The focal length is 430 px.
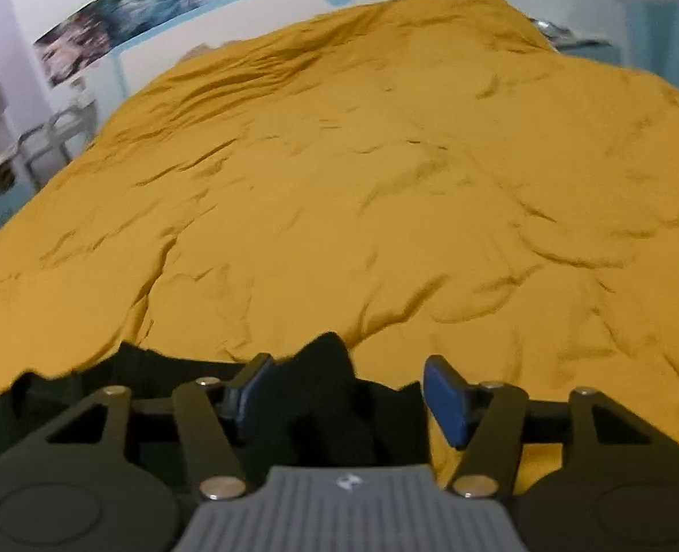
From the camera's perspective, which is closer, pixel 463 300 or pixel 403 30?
pixel 463 300

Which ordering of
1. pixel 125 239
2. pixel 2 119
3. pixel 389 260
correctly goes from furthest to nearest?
1. pixel 2 119
2. pixel 125 239
3. pixel 389 260

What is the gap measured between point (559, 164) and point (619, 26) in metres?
1.79

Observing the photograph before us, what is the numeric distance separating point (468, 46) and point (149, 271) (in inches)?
41.86

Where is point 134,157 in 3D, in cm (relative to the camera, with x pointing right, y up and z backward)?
(-62.3, 35.3, -117.7)

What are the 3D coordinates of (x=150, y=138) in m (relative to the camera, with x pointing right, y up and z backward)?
(-0.627, 0.446, -1.284)

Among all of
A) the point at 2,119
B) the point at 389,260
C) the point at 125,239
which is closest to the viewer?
the point at 389,260

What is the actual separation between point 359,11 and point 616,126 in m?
1.23

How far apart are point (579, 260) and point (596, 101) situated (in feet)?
1.28

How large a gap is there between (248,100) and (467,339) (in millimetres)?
1269

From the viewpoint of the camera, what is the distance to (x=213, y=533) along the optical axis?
0.166ft

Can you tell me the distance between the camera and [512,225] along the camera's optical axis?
0.32m

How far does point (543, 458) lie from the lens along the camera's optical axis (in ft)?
0.48

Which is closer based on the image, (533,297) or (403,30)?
(533,297)

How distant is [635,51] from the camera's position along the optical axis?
1.41 metres

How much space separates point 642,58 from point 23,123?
2.99 meters

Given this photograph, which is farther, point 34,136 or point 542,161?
point 34,136

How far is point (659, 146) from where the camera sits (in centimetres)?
33.7

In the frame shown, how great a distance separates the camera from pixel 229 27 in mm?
1598

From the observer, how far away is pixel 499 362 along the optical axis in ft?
0.69

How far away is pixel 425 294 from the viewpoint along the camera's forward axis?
0.28 metres

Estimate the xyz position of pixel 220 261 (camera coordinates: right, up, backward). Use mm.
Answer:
(-122, 14, -434)

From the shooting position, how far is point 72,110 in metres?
1.63
